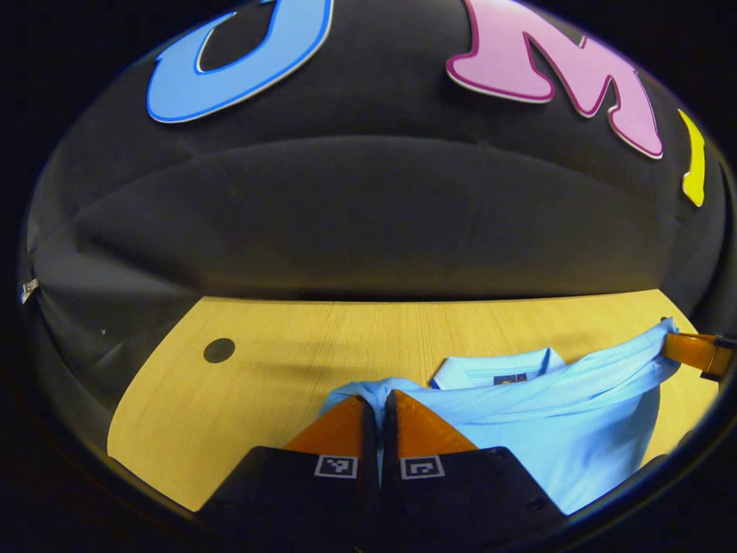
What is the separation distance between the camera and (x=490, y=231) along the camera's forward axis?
0.263m

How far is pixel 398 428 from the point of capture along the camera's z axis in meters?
0.092

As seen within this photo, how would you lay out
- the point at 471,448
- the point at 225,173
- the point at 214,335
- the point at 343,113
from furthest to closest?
the point at 214,335 > the point at 225,173 > the point at 343,113 > the point at 471,448

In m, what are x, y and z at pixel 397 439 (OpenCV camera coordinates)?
(0.011, 0.080, 0.084)

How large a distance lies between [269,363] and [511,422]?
0.961ft

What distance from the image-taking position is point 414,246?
0.296 meters

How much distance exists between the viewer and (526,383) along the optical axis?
0.617ft

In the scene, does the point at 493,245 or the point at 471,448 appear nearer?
the point at 471,448

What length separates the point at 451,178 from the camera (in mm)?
229

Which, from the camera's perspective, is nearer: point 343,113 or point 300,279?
point 343,113

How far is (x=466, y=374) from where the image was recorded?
0.246 m

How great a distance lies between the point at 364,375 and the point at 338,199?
0.228m

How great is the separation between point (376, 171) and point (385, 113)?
0.234 ft

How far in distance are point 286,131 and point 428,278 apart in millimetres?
270

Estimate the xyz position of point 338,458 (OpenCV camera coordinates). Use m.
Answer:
(-0.012, 0.075, 0.066)

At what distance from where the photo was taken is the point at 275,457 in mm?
61

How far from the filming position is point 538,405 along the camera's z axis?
17.4cm

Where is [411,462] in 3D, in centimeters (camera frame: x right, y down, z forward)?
(1.4, 7.5, 6.2)

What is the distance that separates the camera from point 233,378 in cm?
25.6

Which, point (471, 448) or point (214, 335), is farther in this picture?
point (214, 335)

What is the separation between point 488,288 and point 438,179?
7.90 inches

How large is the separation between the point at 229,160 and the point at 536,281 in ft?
1.486

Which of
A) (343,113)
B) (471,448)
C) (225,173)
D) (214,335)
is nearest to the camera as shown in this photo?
(471,448)
